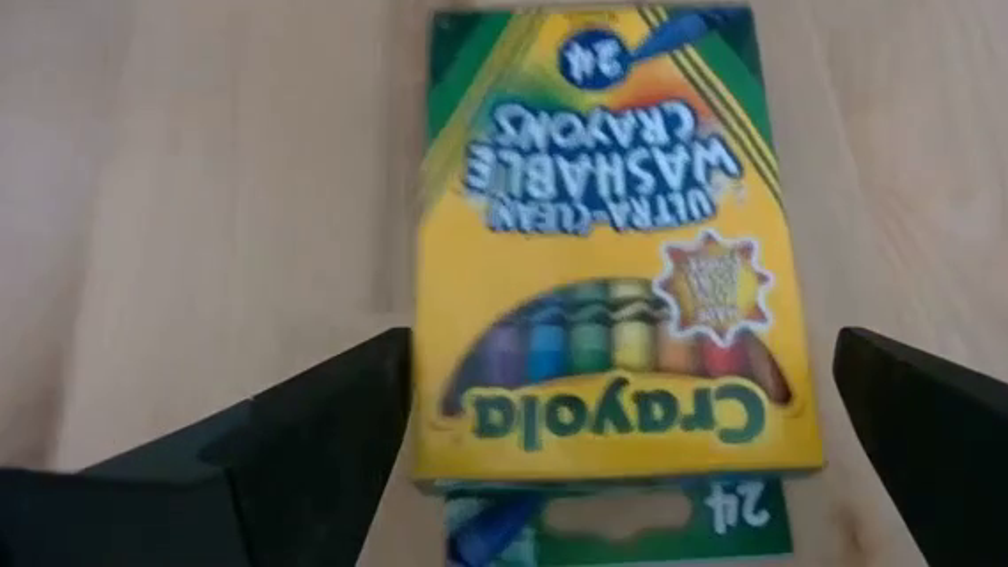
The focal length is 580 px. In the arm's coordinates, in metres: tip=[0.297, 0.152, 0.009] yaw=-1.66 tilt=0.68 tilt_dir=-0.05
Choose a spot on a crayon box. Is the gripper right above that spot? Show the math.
Crayon box: pixel (612, 344)
Going straight down, the gripper lands at: (624, 349)
Offset right in the image ≈ -0.003 m
Offset up in the image ≈ 0.000 m
Image right, in the arm's axes = (cos(yaw), sin(yaw)) = (cos(-1.66), sin(-1.66)) = (-0.089, -0.996)
Image up, in the arm's axes = (-sin(yaw), cos(yaw)) = (0.996, -0.089)
Move = offset right · image right + offset up · image up = -0.003 · (-0.089, -0.996) + 0.000 · (0.996, -0.089) = (0.000, 0.003) m
Target = tip + move = (0.297, 0.152) + (0.000, 0.003) = (0.297, 0.155) m
Distance to move = √(0.000² + 0.003²) = 0.003 m
Lined up (within 0.02 m)? 0.003 < 0.02, so yes
